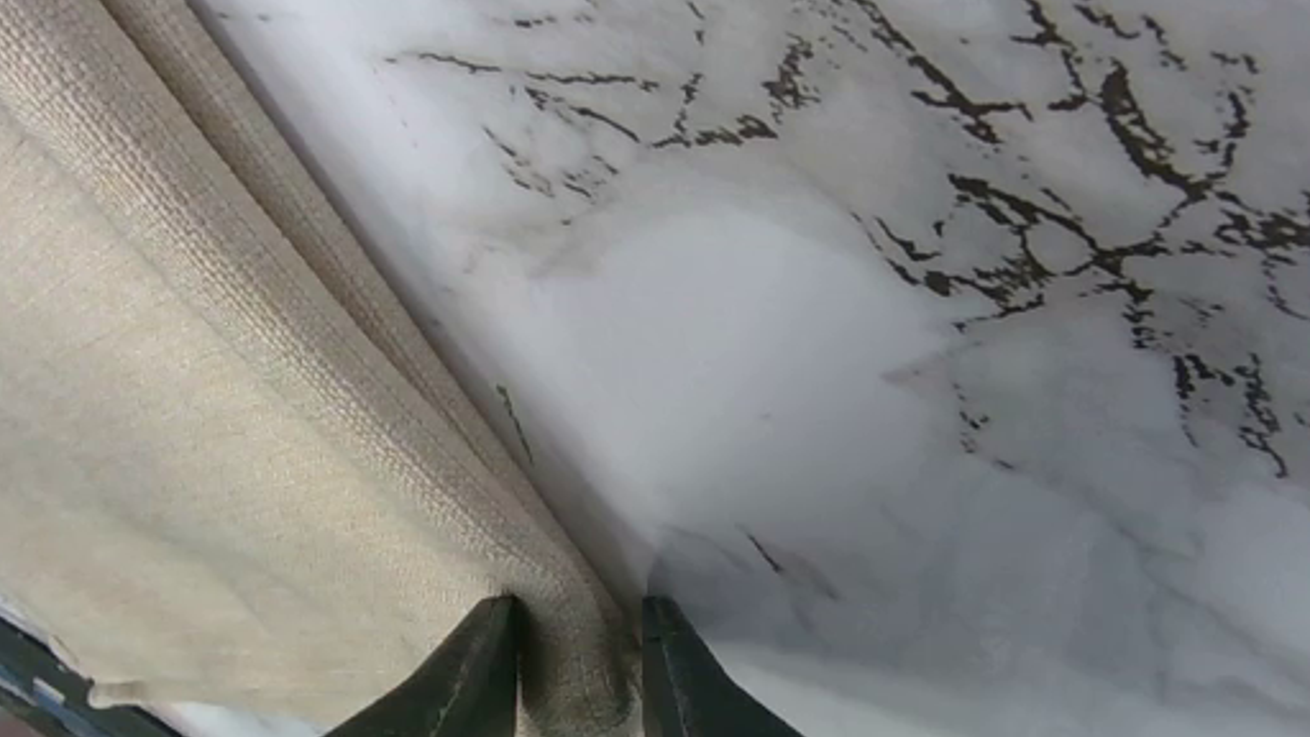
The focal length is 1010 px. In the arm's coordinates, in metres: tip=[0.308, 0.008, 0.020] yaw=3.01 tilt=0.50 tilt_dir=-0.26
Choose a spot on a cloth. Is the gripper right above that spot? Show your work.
Cloth: at (95, 339)
Going straight down, the gripper lands at: (579, 616)
Gap right in the image ≈ -0.094 m
Gap up in the image ≈ 0.018 m
Image right, in the arm's axes = (cos(yaw), sin(yaw)) = (cos(3.01), sin(3.01)) = (-0.991, 0.131)
Image up, in the arm's axes = (-sin(yaw), cos(yaw)) = (-0.131, -0.991)
Move = gap right × image right + gap up × image up = -0.094 × (-0.991, 0.131) + 0.018 × (-0.131, -0.991) = (0.091, -0.030) m
Target = tip + move = (0.308, 0.008) + (0.091, -0.030) = (0.399, -0.022) m
Distance to move = √(0.091² + (-0.030)²) = 0.096 m
Lined up (within 0.02 m)? 0.096 ≥ 0.02, so no
